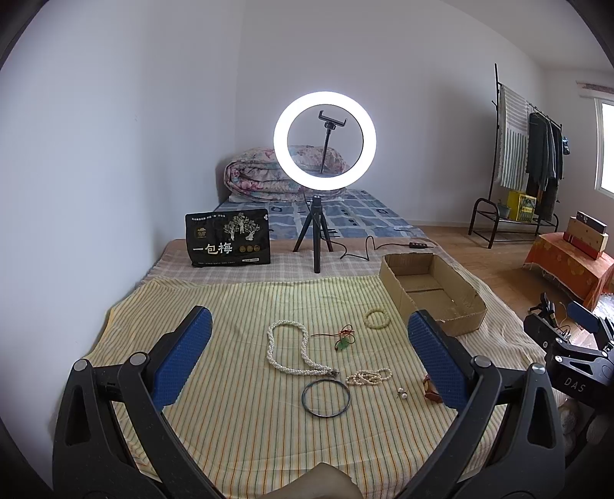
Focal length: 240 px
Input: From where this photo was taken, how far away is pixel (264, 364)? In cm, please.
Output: about 34.3 cm
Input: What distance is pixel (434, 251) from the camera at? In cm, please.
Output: about 73.8 cm
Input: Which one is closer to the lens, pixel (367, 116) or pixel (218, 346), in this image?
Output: pixel (218, 346)
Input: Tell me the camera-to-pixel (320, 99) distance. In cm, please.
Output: about 48.8 cm
